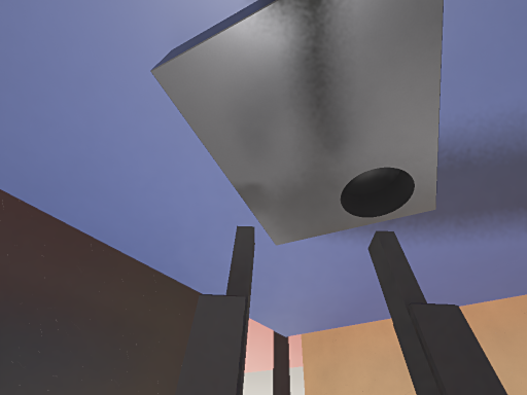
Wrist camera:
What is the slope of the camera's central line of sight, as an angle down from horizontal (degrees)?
45
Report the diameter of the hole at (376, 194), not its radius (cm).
5.1
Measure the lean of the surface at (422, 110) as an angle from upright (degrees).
90
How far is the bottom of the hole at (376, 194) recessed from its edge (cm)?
2.6
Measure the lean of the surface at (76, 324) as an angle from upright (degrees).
0
